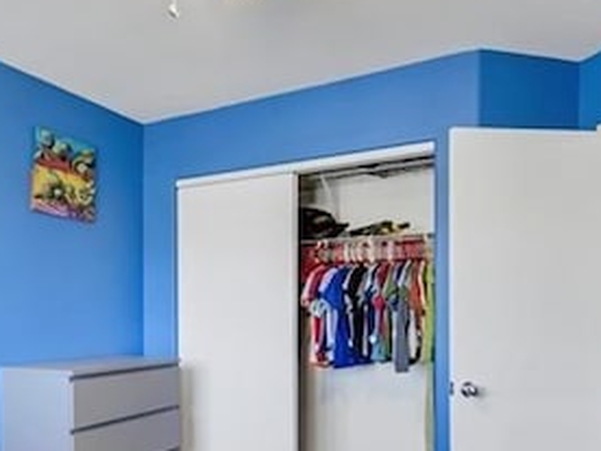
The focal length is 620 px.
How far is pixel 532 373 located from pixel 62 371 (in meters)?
2.03

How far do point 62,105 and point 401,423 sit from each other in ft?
8.63

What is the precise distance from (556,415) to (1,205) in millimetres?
2657

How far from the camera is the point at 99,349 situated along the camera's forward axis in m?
3.31

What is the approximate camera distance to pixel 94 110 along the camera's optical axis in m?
3.46

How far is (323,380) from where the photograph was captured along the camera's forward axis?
386cm

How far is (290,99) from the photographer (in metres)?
3.42

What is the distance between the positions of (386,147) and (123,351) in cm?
186

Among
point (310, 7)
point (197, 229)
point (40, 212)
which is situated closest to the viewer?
point (310, 7)

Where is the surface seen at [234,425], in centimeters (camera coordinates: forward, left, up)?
(334, 38, -113)

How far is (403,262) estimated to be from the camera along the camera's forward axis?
11.5 ft

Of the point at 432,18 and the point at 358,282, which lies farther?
the point at 358,282

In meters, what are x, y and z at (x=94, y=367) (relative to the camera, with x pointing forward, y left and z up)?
(2.74, 0.97, -0.67)

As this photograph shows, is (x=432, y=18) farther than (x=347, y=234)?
No

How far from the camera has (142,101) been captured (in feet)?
11.4

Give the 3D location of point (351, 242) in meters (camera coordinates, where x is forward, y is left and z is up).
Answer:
(3.65, -0.27, -0.11)

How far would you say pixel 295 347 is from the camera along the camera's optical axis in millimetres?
3274

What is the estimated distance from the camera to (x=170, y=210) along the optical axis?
3.69 metres

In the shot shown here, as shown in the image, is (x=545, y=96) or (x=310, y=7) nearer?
(x=310, y=7)

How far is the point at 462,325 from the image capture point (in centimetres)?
275

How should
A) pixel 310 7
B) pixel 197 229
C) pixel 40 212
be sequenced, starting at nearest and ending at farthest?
1. pixel 310 7
2. pixel 40 212
3. pixel 197 229

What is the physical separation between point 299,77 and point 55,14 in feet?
4.09

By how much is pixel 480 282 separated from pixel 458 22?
1068 mm
